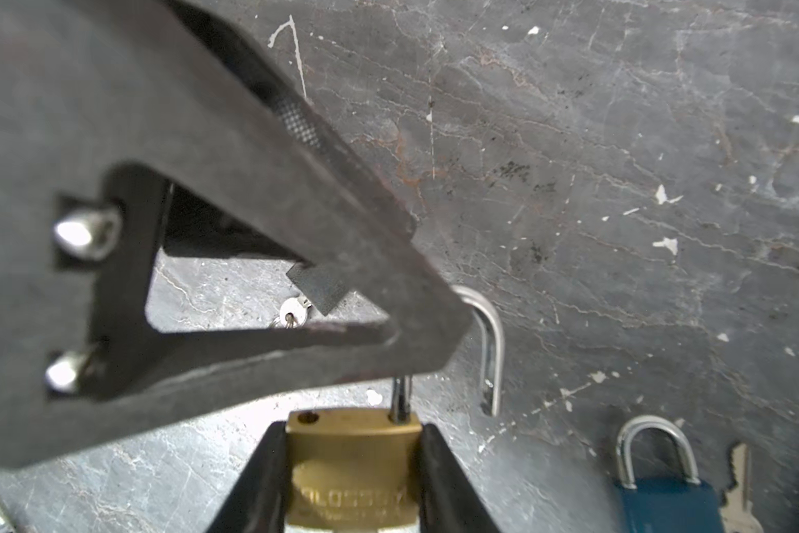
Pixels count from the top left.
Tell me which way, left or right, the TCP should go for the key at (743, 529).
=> Right.
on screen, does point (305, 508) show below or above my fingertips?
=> Below.
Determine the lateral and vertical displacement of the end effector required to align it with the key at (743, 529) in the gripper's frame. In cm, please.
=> 17.5 cm right, then 8.8 cm down.
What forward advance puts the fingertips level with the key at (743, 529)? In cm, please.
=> Roughly 2.0 cm.
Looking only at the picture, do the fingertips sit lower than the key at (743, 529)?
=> No.
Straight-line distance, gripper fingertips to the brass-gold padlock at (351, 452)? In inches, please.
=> Roughly 0.4 in.
